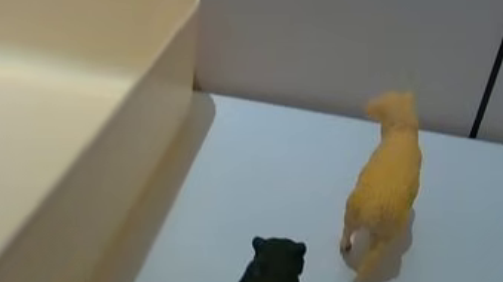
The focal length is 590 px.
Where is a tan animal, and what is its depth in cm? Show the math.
Pixel: (380, 202)
Edges: (356, 185), (414, 197)
Size in the image = √((414 − 356)² + (197 − 185)²) = 59 px
Actual size ≈ 2.7 cm
Depth = focal length × actual size ÷ size in the image = 590 × 2.7 ÷ 59 = 27.0 cm
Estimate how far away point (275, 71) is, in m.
0.408
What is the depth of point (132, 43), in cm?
38.7
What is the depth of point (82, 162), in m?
0.219
